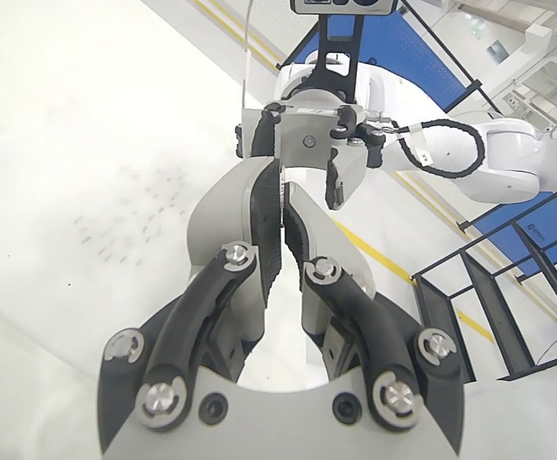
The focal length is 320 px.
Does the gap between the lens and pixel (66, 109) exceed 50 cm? No
